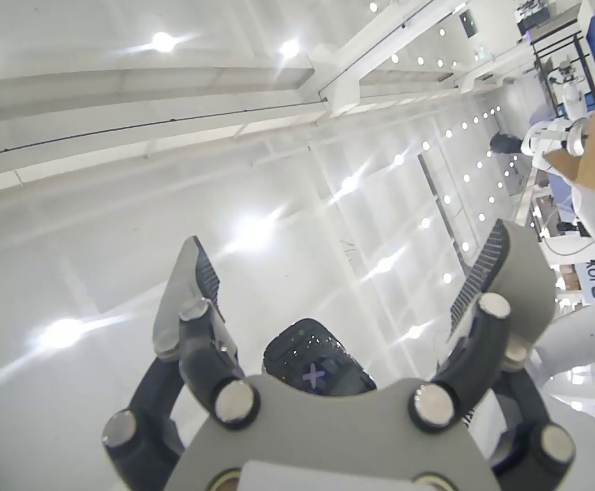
point x=75, y=416 distance from lens ... 9.6 ft
straight-line distance point x=75, y=416 to point x=47, y=329 ... 3.0 ft
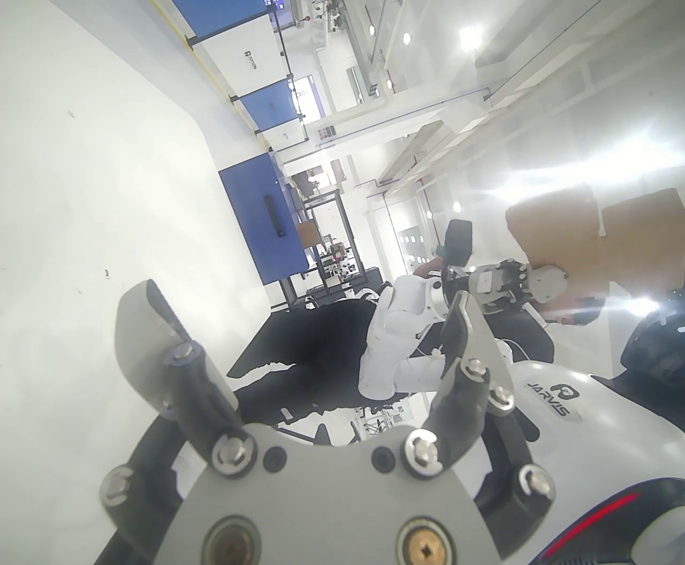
point x=421, y=19 distance from lens ... 14.1 ft
straight-line distance point x=421, y=19 to point x=303, y=43 ... 8.8 ft
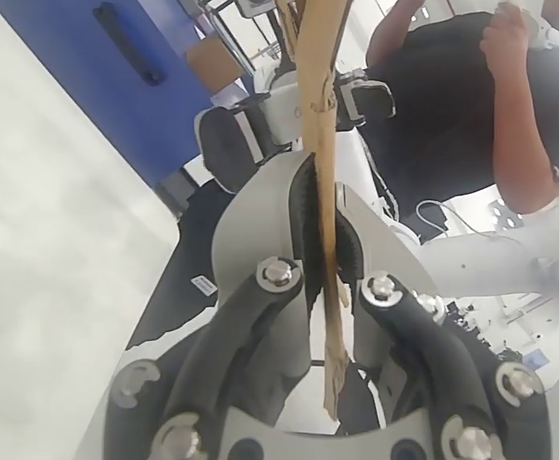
the carton at x=323, y=88 distance from lens ... 0.4 ft
straight-line distance the carton at x=323, y=88 to point x=144, y=303 ... 1.5 ft
